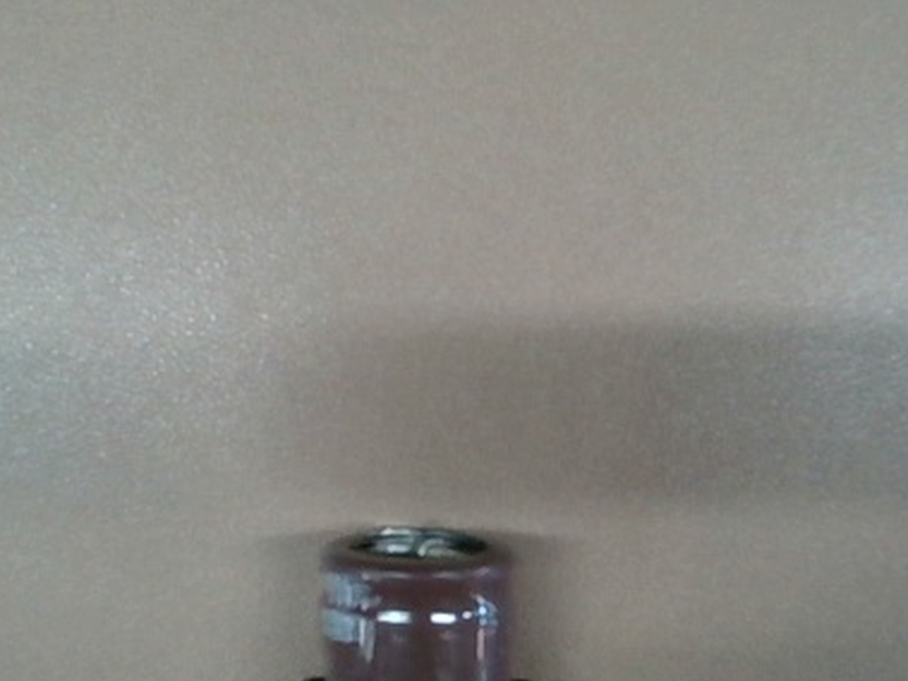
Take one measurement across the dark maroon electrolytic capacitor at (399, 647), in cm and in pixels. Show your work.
True size ≈ 2.6 cm
Edge pixels: (327, 647), (506, 647)
Size in the image = 506 - 327 = 179 px
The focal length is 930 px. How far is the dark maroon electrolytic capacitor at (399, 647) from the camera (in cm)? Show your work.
Distance from the camera = focal length * true size / size in the image = 930 * 2.6 / 179 = 13.5 cm
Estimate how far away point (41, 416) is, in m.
0.154
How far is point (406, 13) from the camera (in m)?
0.151
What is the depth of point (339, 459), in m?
0.156
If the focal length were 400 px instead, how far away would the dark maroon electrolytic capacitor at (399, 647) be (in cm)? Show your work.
Distance from the camera = focal length * true size / size in the image = 400 * 2.6 / 179 = 5.8 cm
